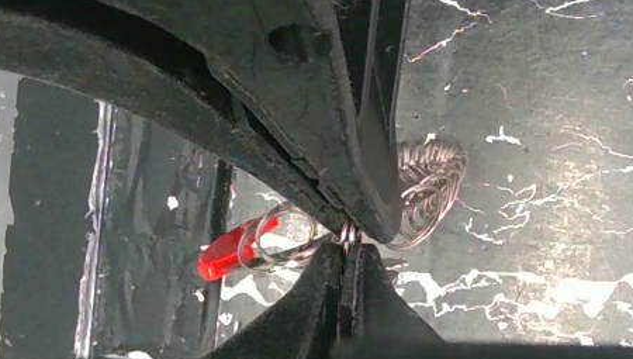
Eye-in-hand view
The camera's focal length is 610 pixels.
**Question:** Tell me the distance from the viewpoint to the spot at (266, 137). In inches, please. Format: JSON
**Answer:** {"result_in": 4.3}

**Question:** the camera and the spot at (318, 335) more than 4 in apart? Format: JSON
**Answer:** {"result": false}

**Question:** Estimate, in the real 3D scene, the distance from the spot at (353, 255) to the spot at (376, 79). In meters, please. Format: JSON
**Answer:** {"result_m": 0.039}

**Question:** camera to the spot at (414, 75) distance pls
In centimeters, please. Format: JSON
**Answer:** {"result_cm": 29.5}

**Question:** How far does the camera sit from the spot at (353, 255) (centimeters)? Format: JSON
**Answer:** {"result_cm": 13.0}

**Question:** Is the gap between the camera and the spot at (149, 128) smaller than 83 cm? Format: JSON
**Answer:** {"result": true}

